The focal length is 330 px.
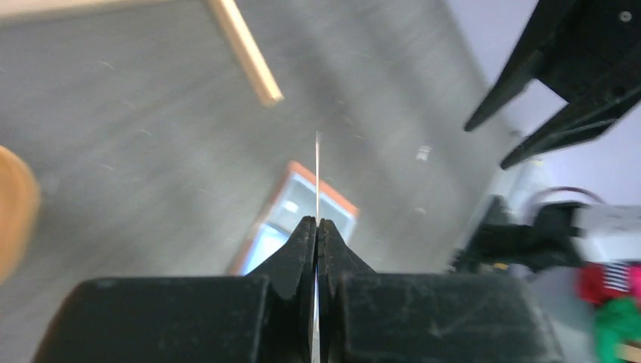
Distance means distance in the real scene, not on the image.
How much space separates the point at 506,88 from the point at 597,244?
0.295 meters

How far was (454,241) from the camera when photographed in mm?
511

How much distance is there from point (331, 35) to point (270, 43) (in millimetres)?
99

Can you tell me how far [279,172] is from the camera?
35.5 centimetres

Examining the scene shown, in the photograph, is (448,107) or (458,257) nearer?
(458,257)

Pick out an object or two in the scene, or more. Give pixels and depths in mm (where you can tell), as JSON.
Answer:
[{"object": "card holder", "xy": [336, 200], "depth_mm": 392}, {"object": "credit card", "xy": [316, 182]}]

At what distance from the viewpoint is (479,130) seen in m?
0.612

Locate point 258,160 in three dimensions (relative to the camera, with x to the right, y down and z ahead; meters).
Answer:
(-0.065, -0.024, 0.343)

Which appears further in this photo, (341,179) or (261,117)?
(341,179)

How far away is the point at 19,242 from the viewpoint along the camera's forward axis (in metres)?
0.223

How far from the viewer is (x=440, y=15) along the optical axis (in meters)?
0.599

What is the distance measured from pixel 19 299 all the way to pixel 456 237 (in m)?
0.516

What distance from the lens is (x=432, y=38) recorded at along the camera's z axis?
0.570 m

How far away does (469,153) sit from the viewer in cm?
57.7

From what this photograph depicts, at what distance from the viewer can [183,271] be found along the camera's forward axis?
28.5cm

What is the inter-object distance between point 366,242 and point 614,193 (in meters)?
0.616

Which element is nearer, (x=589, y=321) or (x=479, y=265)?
(x=479, y=265)

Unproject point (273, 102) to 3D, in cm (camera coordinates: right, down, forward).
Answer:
(-5.3, -9.1, 36.5)
